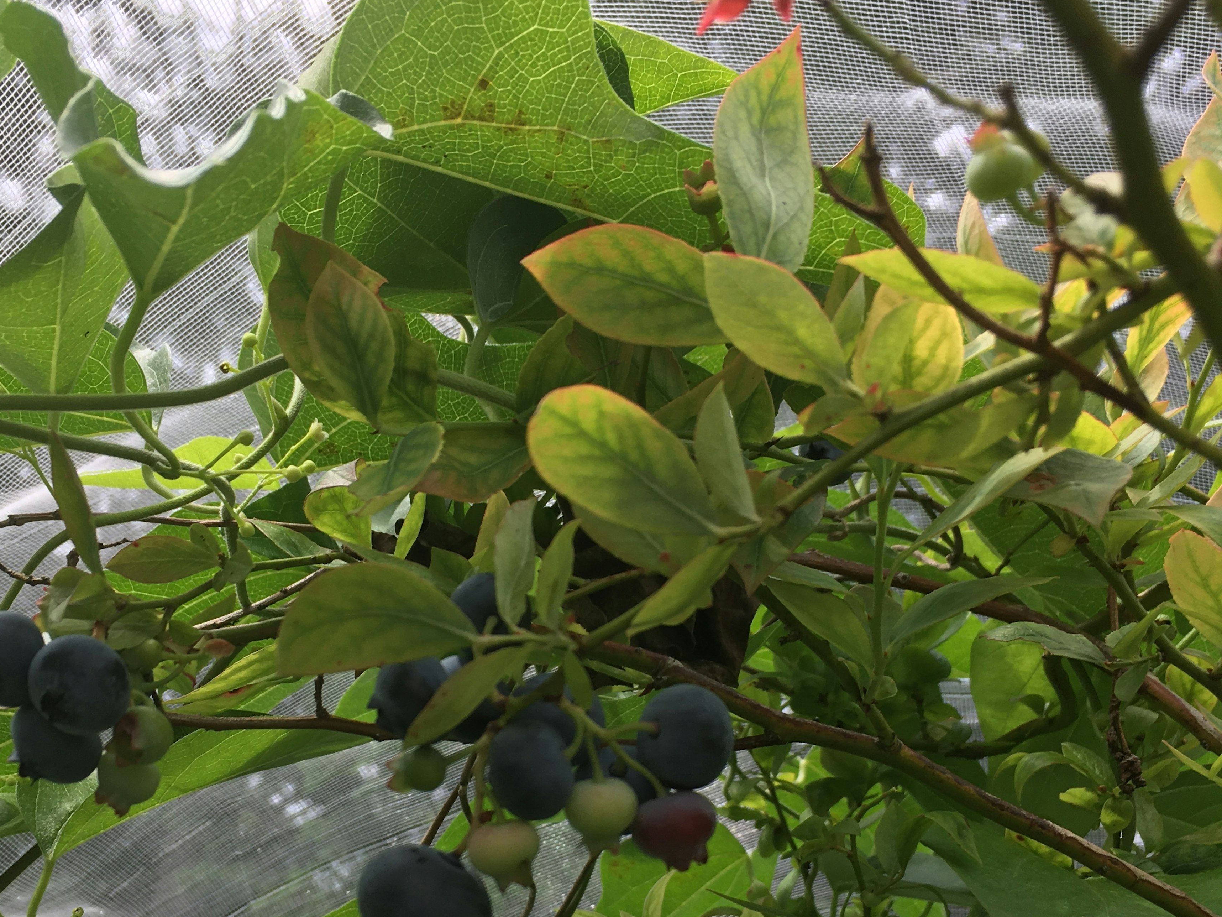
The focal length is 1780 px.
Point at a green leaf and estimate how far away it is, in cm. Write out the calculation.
Location: (503, 89)
Edge pixels: (357, 9), (707, 228)
Apparent span = √((707 - 357)² + (228 - 9)²) = 413 px
Real span ≈ 6.6 cm
Depth = focal length · real span / apparent span = 1780 · 6.6 / 413 = 28.4 cm
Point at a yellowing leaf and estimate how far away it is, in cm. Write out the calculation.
Location: (774, 321)
Edge pixels: (705, 257), (845, 384)
Apparent span = √((845 - 705)² + (384 - 257)²) = 189 px
Real span ≈ 2.3 cm
Depth = focal length · real span / apparent span = 1780 · 2.3 / 189 = 21.7 cm
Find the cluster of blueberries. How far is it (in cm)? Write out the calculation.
Location: (534, 791)
Edge pixels: (358, 879), (723, 707)
Apparent span = √((723 - 358)² + (879 - 707)²) = 403 px
Real span ≈ 5.0 cm
Depth = focal length · real span / apparent span = 1780 · 5.0 / 403 = 22.1 cm
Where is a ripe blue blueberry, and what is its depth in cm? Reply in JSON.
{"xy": [424, 906], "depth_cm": 22.1}
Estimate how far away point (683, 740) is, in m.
0.225
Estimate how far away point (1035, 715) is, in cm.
33.1
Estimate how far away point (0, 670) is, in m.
0.245
